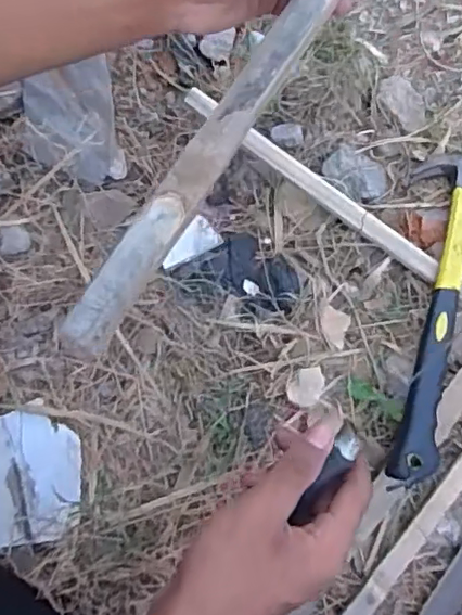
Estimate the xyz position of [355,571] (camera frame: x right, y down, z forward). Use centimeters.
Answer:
(9.2, 18.5, 46.8)

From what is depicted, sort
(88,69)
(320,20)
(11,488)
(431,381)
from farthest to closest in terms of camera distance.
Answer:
1. (88,69)
2. (11,488)
3. (431,381)
4. (320,20)

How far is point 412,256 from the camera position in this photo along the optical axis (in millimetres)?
476

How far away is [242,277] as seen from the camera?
509 millimetres

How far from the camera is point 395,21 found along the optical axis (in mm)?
533

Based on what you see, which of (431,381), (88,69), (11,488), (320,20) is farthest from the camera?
(88,69)

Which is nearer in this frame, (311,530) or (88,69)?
(311,530)

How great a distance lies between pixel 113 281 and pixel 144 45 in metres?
0.31

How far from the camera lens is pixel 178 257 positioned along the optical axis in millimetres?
516

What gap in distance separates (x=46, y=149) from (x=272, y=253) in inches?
8.46

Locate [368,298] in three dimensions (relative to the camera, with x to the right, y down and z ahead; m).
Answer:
(0.113, -0.008, 0.496)

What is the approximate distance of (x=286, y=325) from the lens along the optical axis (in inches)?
19.57

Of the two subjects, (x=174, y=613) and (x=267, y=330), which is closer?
(x=174, y=613)

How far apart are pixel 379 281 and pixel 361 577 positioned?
0.21m

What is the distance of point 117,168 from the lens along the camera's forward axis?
1.787 ft

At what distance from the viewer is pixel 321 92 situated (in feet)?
1.67

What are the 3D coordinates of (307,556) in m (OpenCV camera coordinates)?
(0.042, 0.126, 0.340)

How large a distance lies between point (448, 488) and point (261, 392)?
156mm

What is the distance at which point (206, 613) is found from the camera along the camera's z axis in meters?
0.33

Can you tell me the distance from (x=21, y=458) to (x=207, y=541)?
0.707 feet

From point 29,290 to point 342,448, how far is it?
30.2 centimetres

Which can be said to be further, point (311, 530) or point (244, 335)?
point (244, 335)

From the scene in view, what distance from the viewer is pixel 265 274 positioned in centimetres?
50.6
